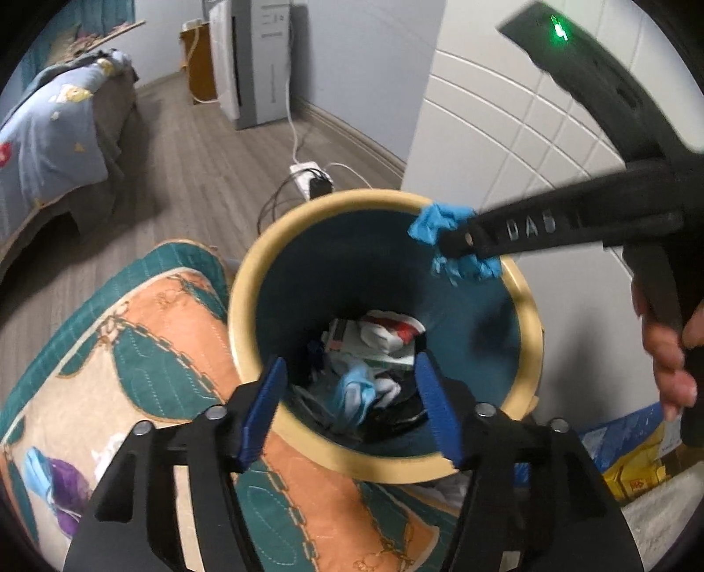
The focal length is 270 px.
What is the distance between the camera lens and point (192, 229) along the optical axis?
56.7 centimetres

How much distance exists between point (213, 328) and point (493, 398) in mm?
239

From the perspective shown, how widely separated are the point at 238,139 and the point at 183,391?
3.119ft

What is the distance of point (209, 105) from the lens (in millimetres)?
1063

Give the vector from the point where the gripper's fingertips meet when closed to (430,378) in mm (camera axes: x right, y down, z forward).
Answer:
(30, -1, -32)

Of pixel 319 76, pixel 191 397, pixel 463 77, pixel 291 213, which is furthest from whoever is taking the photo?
pixel 319 76

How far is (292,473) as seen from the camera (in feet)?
0.48

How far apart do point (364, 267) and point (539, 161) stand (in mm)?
261

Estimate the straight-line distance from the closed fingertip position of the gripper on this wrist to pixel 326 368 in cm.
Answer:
26.1

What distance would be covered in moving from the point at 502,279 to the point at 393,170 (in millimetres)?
551

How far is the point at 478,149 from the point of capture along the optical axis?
0.31 metres

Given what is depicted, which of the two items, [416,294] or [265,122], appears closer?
[416,294]

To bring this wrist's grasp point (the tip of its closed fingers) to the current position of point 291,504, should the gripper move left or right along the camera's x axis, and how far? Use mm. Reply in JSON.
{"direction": "left", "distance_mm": 40}

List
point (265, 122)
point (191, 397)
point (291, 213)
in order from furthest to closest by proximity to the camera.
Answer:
point (265, 122) > point (291, 213) > point (191, 397)

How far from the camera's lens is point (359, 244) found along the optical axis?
0.976 feet

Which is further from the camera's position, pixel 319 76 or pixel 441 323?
pixel 319 76

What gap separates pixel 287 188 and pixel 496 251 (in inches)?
26.45

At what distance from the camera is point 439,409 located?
0.272ft

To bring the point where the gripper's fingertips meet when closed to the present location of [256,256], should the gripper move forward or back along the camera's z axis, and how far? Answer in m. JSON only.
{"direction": "forward", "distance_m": 0.077}

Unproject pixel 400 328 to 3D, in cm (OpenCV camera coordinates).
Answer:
(6.7, 5.3, 37.1)

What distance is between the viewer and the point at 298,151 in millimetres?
778

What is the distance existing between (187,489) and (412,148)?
1.752 ft

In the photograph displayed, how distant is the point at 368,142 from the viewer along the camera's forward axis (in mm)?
708

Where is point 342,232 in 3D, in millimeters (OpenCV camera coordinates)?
(-11, -60, 273)

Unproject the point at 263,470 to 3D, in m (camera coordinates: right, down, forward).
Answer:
(-0.059, 0.119, 0.144)

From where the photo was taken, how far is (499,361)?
22.1 centimetres

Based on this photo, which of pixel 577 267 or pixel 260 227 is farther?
pixel 260 227
